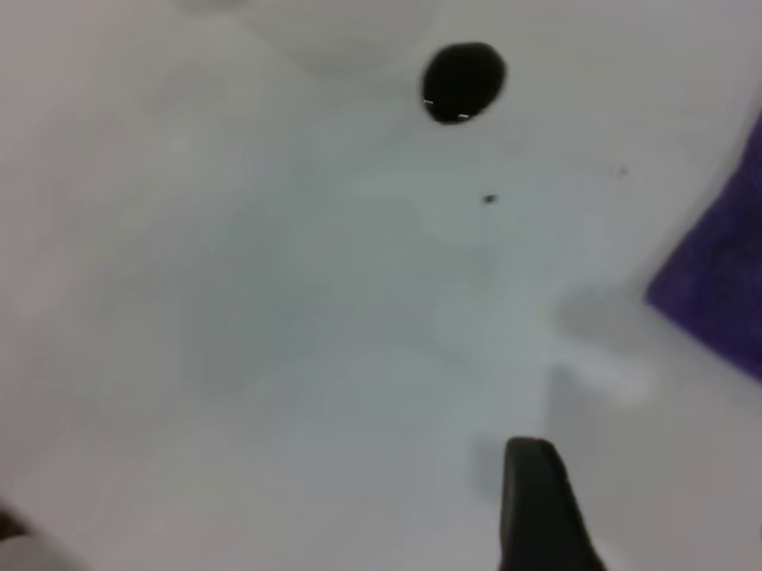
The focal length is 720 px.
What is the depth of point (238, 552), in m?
0.33
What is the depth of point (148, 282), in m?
0.36
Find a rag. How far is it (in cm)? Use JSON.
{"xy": [722, 292], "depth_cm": 29.1}
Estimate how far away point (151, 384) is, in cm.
35.1
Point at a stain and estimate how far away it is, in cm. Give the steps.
Pixel: (463, 81)
Opposite edges: (422, 83), (504, 83)
Size in the image = 504 - 422 = 82 px
Real size ≈ 3.7 cm
Distance = focal length · real size / size in the image = 720 · 3.7 / 82 = 32.5 cm
